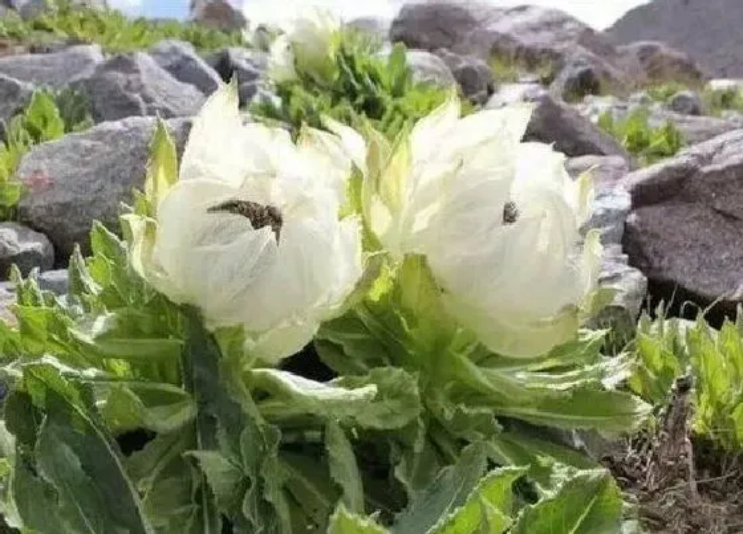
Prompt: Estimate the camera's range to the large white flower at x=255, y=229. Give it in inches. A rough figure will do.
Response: That's 39 in.

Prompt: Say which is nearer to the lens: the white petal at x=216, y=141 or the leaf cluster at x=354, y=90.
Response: I'd say the white petal.

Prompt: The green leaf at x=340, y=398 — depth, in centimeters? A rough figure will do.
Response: Somewhere near 102 cm.

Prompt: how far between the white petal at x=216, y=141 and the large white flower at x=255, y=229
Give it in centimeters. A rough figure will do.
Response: ~6 cm

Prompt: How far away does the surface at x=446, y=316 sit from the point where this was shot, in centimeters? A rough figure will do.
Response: Approximately 106 cm.

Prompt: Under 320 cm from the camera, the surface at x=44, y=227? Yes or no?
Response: Yes

